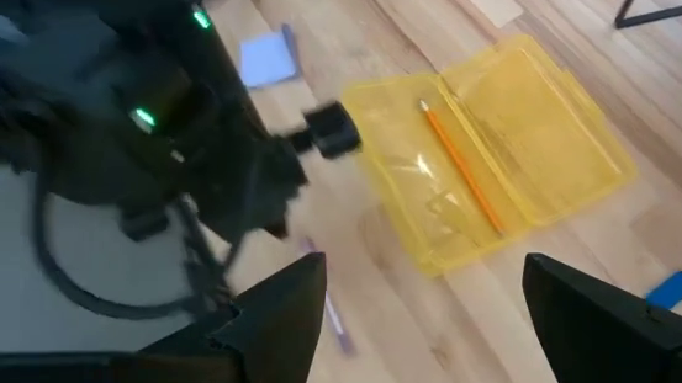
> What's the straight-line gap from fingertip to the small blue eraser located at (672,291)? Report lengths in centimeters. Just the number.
37.6
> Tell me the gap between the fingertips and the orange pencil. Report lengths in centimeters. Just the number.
34.3
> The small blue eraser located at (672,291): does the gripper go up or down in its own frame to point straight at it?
down
